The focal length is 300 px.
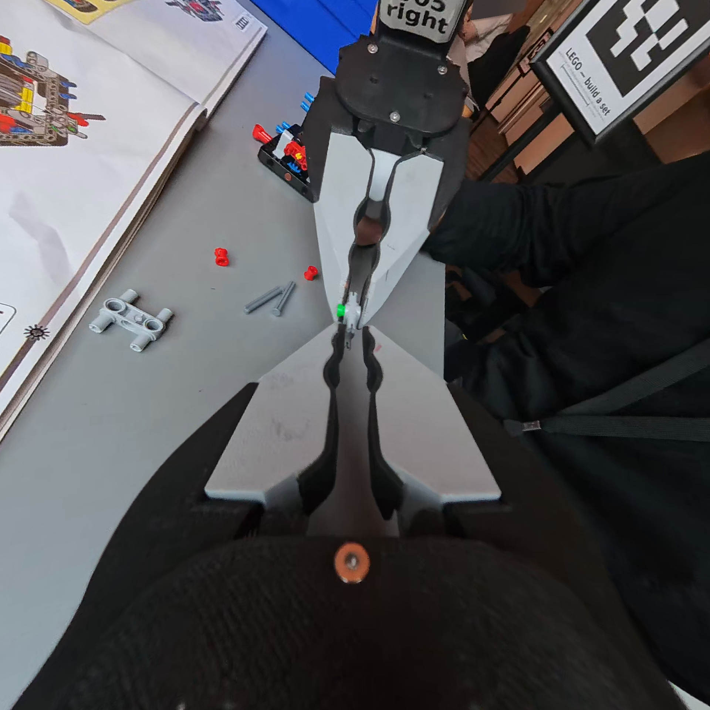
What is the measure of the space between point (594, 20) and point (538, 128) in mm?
176

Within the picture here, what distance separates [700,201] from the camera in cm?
24.4

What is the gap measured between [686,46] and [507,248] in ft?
2.210

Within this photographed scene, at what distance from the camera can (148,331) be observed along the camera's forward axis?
0.432ft

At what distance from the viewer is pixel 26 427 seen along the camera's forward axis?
0.103m

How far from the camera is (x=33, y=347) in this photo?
0.110 m

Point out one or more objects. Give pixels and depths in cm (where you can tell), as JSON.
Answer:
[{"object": "grey table", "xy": [215, 403]}, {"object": "black-framed sign", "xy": [630, 65], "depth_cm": 59.9}]

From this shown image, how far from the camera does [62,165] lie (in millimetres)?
141

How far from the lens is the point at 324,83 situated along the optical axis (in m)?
0.163

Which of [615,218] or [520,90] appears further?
[520,90]

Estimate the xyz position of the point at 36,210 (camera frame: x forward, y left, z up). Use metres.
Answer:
(0.128, 0.137, 0.062)

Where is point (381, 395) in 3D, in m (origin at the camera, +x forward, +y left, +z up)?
(0.092, -0.008, -0.012)

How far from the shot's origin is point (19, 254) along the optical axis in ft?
0.390

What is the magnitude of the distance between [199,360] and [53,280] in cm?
6.3

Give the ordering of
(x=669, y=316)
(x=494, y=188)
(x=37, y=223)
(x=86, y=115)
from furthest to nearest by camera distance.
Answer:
1. (x=494, y=188)
2. (x=669, y=316)
3. (x=86, y=115)
4. (x=37, y=223)

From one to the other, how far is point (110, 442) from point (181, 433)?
24mm

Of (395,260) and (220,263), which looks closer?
(395,260)

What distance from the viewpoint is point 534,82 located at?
414.0 centimetres
